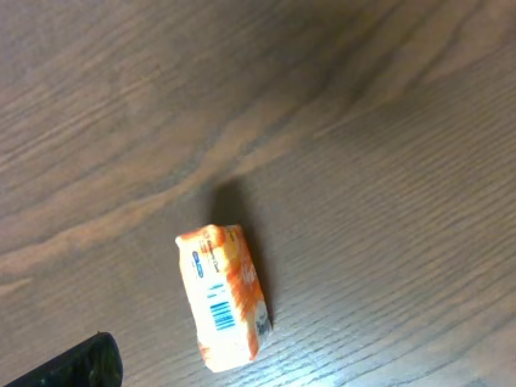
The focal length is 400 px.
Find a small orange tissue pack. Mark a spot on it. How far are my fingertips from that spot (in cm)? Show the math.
Where the fingertips would meet: at (309, 362), depth ~ 9.5 cm
Small orange tissue pack: at (225, 297), depth ~ 20.5 cm
Ahead = object depth - fingertip depth = 20.5 - 9.5 = 11.0 cm
Right of the fingertips ~ -4.4 cm
Down from the fingertips ~ 0.7 cm
Total distance = sqrt(ahead**2 + right**2 + down**2) = sqrt(11.0**2 + (-4.4)**2 + 0.7**2) = 11.9 cm
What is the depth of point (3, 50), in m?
0.275
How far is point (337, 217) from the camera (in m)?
0.254
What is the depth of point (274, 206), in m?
0.258
